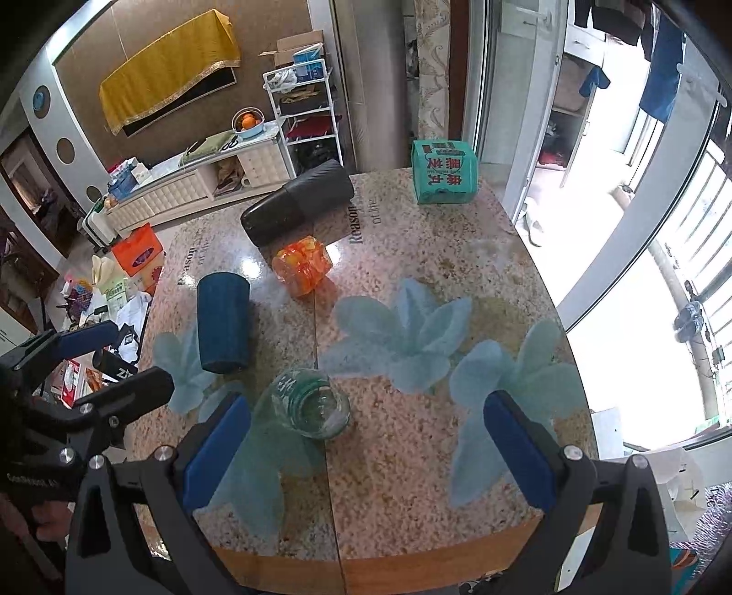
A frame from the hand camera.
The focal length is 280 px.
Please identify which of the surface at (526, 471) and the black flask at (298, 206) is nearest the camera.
The surface at (526, 471).
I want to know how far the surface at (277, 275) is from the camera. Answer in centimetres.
36.4cm.
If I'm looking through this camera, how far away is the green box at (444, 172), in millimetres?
367mm.
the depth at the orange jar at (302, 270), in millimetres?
330mm.
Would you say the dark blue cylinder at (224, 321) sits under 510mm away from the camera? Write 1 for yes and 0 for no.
1
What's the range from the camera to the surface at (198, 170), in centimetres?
142.0cm.
